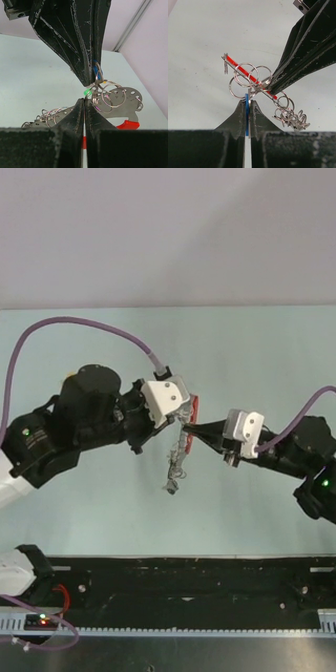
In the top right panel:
**Question:** Find the distance between the blue tag @ (247, 115) and the camera. Give it in cm.
**Answer:** 10.6 centimeters

**Question:** Find the distance between the spot at (246, 101) and the camera. Give it in cm.
**Answer:** 13.2 centimeters

**Question:** Find the distance between the spot at (322, 10) and the camera. Give it in cm.
**Answer:** 9.9 centimeters

**Question:** Find the distance between the spot at (179, 32) and the camera. Give it in cm.
**Answer:** 57.5 centimeters

**Question:** Find the distance between the spot at (189, 12) and the camera. Give it in cm.
**Answer:** 58.7 centimeters

**Question:** Find the distance between the spot at (186, 60) and the camera. Give it in cm.
**Answer:** 53.7 centimeters

**Question:** the camera and the spot at (223, 69) more than 40 centimeters apart? Answer yes or no.
**Answer:** Yes

**Question:** What's the distance to the spot at (225, 107) from the camera position in cm?
**Answer:** 46.0 centimeters

